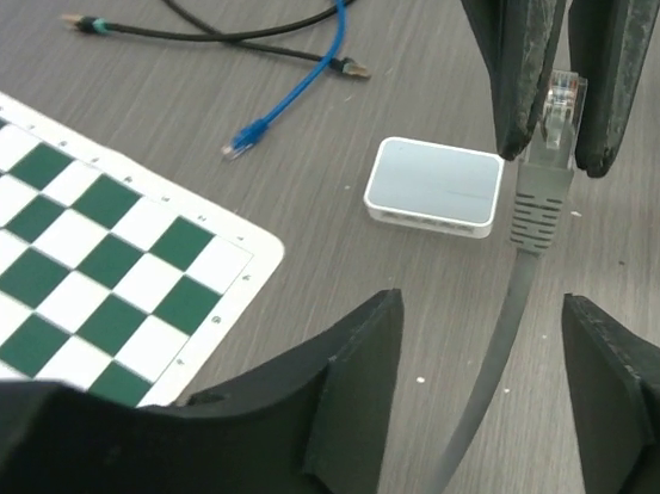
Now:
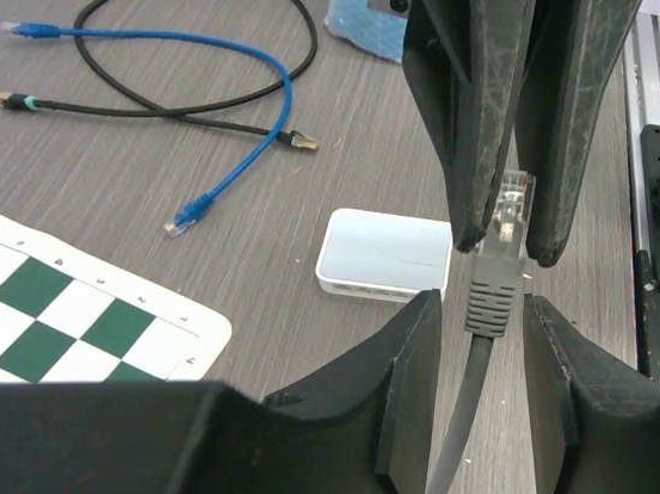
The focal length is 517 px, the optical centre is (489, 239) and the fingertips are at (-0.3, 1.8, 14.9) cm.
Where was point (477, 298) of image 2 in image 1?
[522, 210]
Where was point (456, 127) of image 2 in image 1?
[504, 30]
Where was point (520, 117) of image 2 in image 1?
[573, 16]
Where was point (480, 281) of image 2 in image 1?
[525, 192]
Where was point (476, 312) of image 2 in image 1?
[521, 225]
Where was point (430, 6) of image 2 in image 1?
out of view
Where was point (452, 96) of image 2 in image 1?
out of view
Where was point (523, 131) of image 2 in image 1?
[575, 32]
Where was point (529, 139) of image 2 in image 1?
[580, 37]
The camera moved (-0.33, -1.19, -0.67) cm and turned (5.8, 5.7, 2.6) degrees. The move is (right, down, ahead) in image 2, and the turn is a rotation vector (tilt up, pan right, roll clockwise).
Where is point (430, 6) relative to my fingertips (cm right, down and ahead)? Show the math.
In image 1: out of view, so can't triangulate
Depth ~ 14.0 cm
Right of the camera = (x - centre x) * depth / focal length = (430 - 489) * 14.0 / 517 = -1.6 cm
Down from the camera = (y - centre y) * depth / focal length = (6 - 239) * 14.0 / 517 = -6.3 cm
Offset = (right, down, depth) - fingertips = (-1.6, -6.3, 14.0) - (-0.3, 1.8, 14.9) = (-1.3, -8.1, -0.9) cm
Would closing now pinch that exact spot? no
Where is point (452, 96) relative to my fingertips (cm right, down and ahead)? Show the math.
In image 1: out of view, so can't triangulate
Depth ~ 14.8 cm
Right of the camera = (x - centre x) * depth / focal length = (452 - 489) * 14.8 / 517 = -1.1 cm
Down from the camera = (y - centre y) * depth / focal length = (96 - 239) * 14.8 / 517 = -4.1 cm
Offset = (right, down, depth) - fingertips = (-1.1, -4.1, 14.8) - (-0.3, 1.8, 14.9) = (-0.8, -5.9, -0.1) cm
Would closing now pinch that exact spot? no
